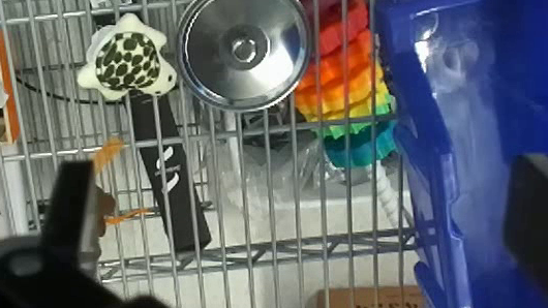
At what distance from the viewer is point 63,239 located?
0.121 meters

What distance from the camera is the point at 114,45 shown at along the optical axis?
1.670 ft

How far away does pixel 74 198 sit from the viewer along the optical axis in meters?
0.130

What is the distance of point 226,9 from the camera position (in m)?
0.526

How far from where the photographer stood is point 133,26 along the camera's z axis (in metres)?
0.510

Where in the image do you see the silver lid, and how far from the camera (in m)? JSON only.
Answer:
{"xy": [245, 42], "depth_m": 0.530}

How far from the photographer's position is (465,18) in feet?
1.838

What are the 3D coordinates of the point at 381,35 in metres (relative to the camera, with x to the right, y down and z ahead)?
(0.066, -0.074, 0.484)

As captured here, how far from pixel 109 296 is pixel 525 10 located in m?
0.494

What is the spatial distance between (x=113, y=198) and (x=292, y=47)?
670 millimetres

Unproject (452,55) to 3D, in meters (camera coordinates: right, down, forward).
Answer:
(0.128, -0.073, 0.572)

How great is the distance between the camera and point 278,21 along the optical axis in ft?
1.744

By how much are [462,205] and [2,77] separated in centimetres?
56.1

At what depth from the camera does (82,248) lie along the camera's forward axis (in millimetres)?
126

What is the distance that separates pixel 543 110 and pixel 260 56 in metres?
0.204

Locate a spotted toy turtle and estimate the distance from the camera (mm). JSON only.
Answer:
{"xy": [128, 57], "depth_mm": 514}
